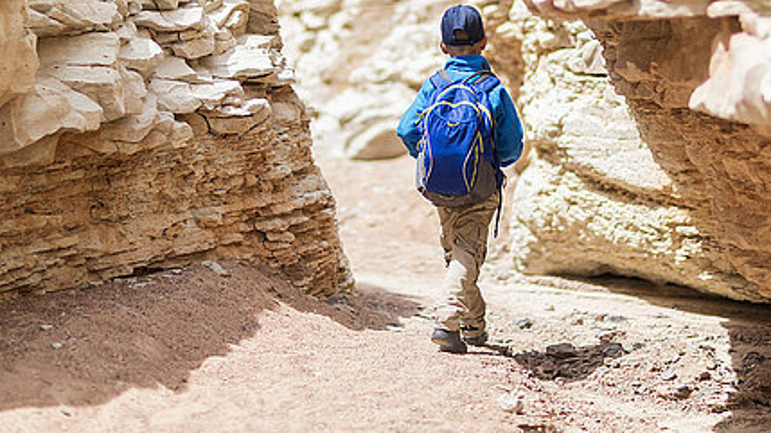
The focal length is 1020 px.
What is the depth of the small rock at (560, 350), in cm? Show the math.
Edge pixels: (545, 351), (576, 349)
Actual size ≈ 16.3 cm
Apparent size = √((576 - 545)² + (351 - 349)²) = 31 px
Distance from the camera = focal length · actual size / apparent size = 1020 · 16.3 / 31 = 536.3 cm
